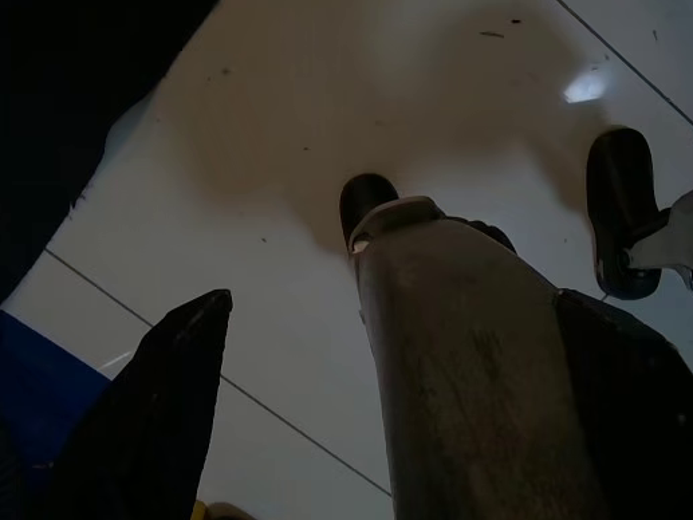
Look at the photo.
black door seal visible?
No
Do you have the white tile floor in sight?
Yes
